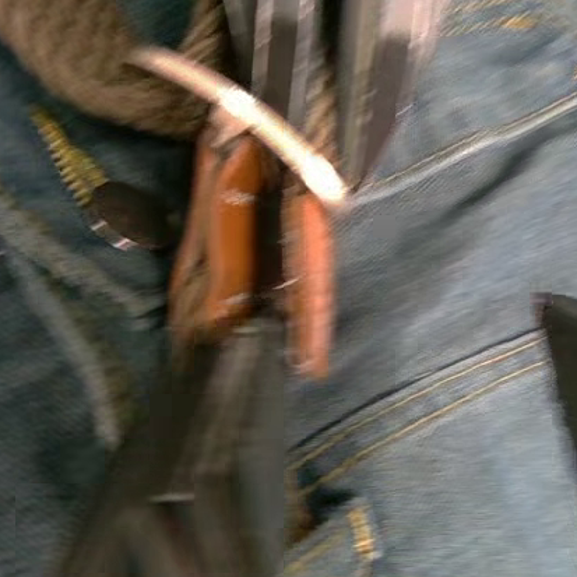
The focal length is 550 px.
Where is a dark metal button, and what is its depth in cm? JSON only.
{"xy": [126, 215], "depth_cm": 11.0}
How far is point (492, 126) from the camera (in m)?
0.14
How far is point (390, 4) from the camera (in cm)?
7.4
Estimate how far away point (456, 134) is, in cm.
14.2
